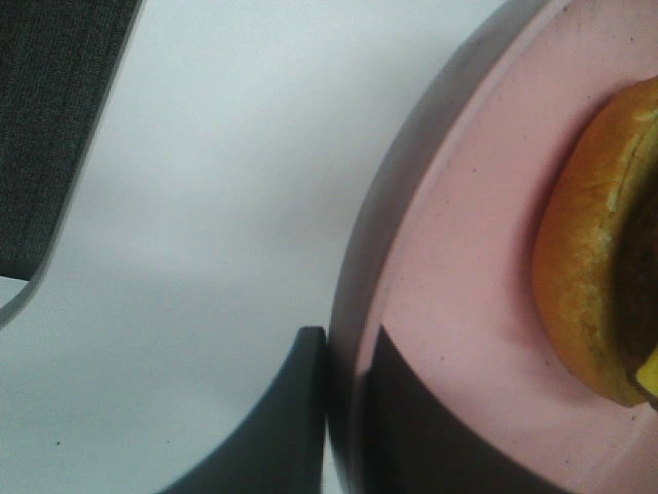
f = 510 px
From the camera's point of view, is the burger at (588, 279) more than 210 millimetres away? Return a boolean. false
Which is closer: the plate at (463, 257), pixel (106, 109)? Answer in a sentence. In the depth comparison of the plate at (463, 257) and pixel (106, 109), the closer one is the plate at (463, 257).
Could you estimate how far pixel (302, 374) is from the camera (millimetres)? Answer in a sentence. Pixel (302, 374) is at a depth of 92 millimetres.
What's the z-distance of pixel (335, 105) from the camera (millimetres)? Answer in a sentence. The depth of pixel (335, 105) is 219 millimetres.
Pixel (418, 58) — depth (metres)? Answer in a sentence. The z-distance from the camera to pixel (418, 58) is 0.230 metres.
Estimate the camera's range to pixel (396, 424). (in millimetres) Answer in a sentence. Pixel (396, 424) lies at roughly 77 millimetres from the camera.
